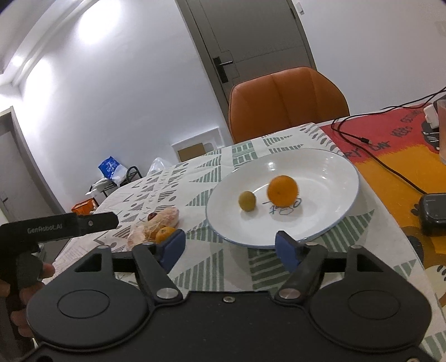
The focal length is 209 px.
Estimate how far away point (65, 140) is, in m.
1.821
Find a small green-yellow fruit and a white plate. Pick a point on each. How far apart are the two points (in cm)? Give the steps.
Small green-yellow fruit: at (247, 200), depth: about 28.7 cm
White plate: at (332, 173), depth: about 26.9 cm
Difference across the image: about 12.7 cm
Depth difference = 28.7 - 26.9 = 1.8 cm
Distance = sqrt(difference across the image^2 + depth difference^2) = sqrt(12.7^2 + 1.8^2) = 12.8 cm
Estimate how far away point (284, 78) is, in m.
0.754
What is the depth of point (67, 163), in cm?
195.8
